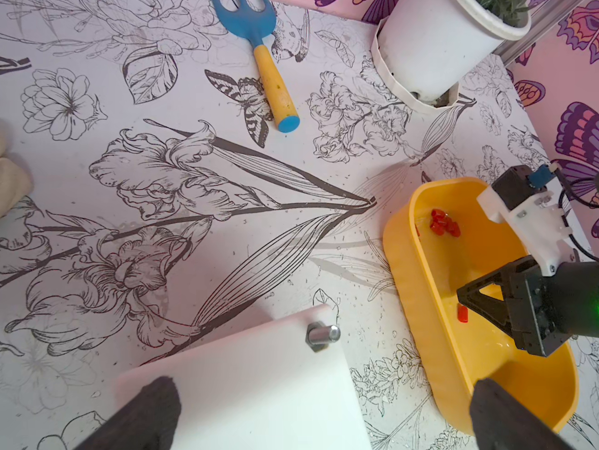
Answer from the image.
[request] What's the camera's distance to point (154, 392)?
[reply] 89 millimetres.
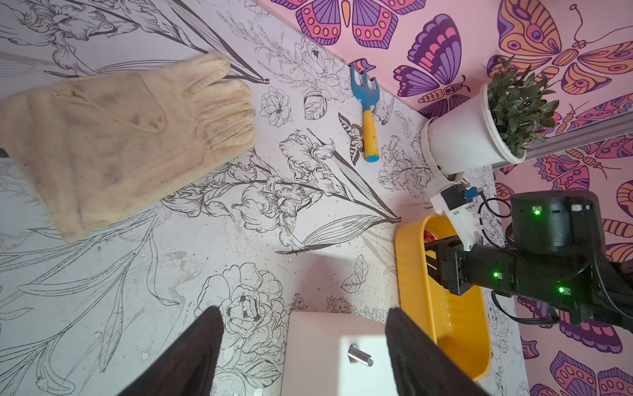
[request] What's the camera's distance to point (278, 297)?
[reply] 281 millimetres.
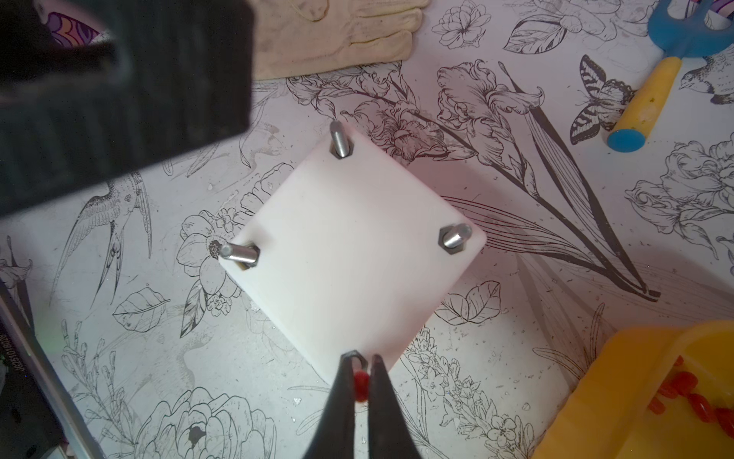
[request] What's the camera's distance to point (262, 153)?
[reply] 279 millimetres.
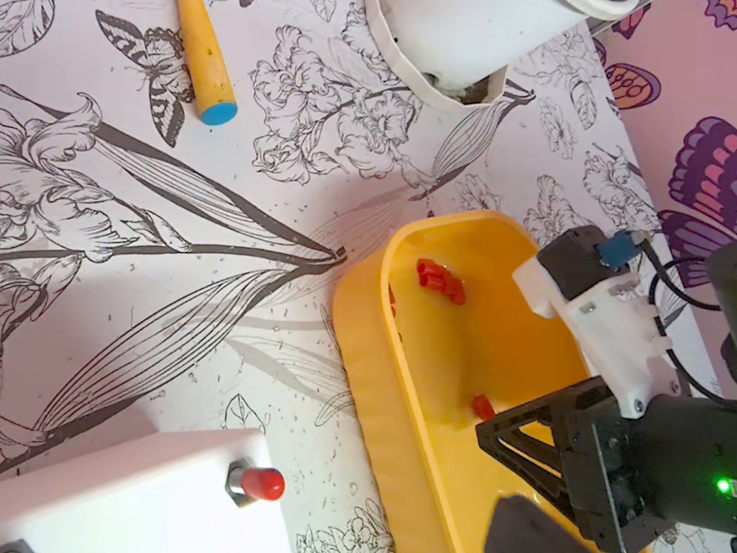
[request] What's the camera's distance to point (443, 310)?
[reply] 458 millimetres.
